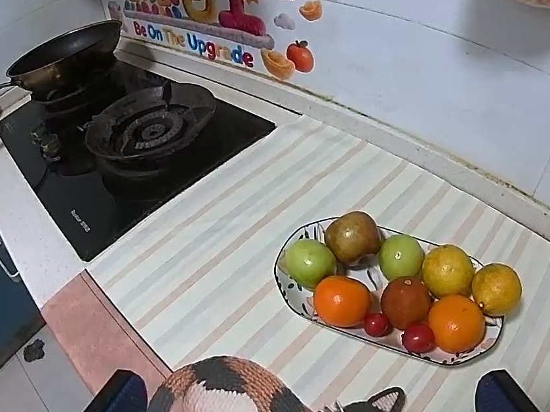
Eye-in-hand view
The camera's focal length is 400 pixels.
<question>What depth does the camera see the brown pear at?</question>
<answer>0.456 m.</answer>
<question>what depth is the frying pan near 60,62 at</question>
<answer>0.684 m.</answer>
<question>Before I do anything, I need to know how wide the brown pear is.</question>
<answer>0.061 m.</answer>
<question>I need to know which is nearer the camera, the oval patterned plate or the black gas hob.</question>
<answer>The oval patterned plate.</answer>
